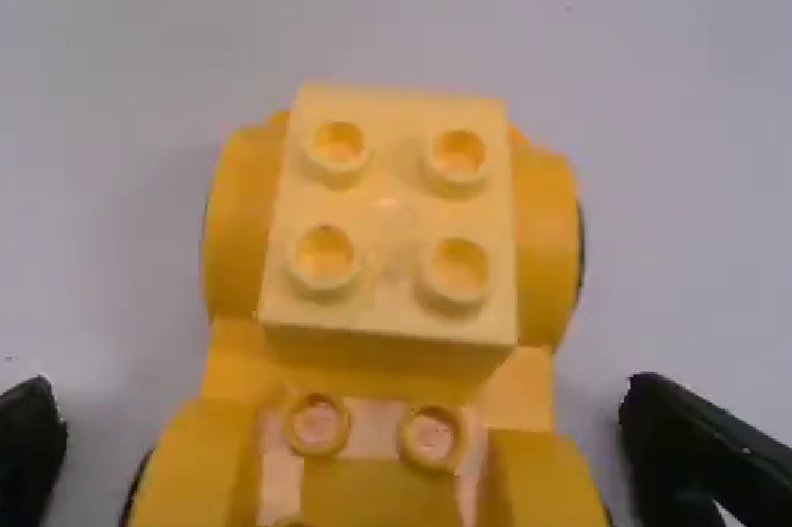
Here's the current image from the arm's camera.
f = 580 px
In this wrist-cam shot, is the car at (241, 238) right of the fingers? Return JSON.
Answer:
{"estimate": false}
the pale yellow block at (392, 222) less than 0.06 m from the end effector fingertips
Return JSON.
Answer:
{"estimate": true}
